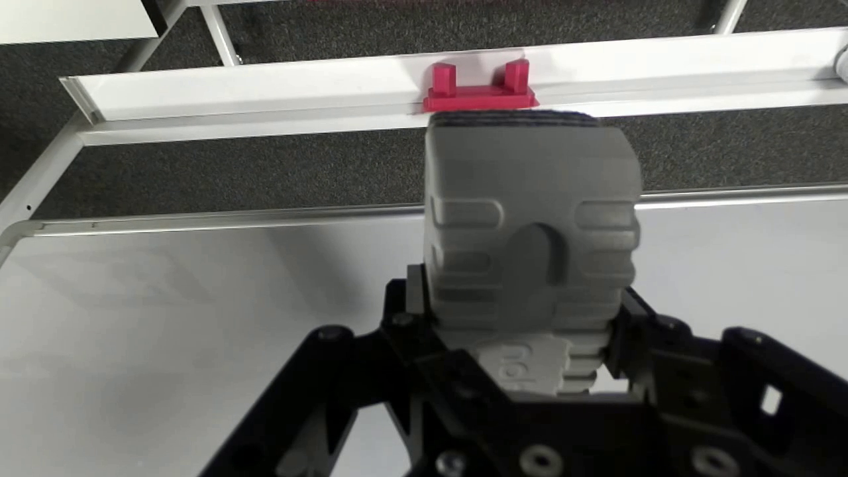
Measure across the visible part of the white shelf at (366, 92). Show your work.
Real size ≈ 105.5 cm
Endpoints: (80, 108), (834, 66)
Apparent size = sqrt((834 - 80)^2 + (108 - 66)^2) = 755 px
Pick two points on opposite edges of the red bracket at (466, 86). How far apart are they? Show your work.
Real size ≈ 13.3 cm
Endpoints: (429, 88), (528, 83)
Apparent size = sqrt((528 - 429)^2 + (88 - 83)^2) = 99 px
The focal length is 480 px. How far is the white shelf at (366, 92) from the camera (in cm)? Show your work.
Depth = focal length * real size / apparent size = 480 * 105.5 / 755 = 67.1 cm
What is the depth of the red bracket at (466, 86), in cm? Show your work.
Depth = focal length * real size / apparent size = 480 * 13.3 / 99 = 64.5 cm
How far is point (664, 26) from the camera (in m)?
1.352
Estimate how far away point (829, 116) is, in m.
1.634
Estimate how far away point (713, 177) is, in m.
1.842
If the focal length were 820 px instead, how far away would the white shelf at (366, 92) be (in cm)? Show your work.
Depth = focal length * real size / apparent size = 820 * 105.5 / 755 = 114.6 cm
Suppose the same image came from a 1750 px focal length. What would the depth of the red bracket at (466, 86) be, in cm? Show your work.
Depth = focal length * real size / apparent size = 1750 * 13.3 / 99 = 235.1 cm
